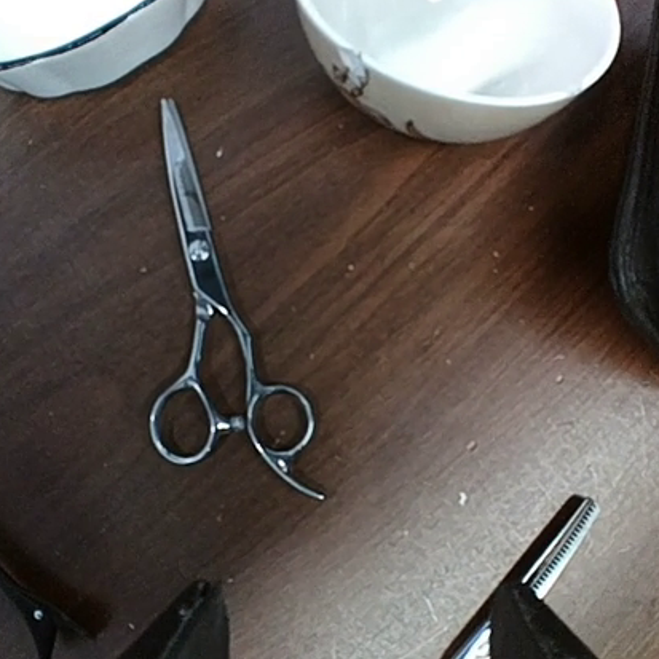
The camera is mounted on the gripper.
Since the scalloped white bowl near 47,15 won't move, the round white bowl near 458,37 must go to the left in the image to meet it.
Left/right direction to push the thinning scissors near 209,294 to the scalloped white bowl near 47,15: left.
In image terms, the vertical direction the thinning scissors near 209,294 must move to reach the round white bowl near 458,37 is up.
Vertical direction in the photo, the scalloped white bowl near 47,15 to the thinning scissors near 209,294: down.
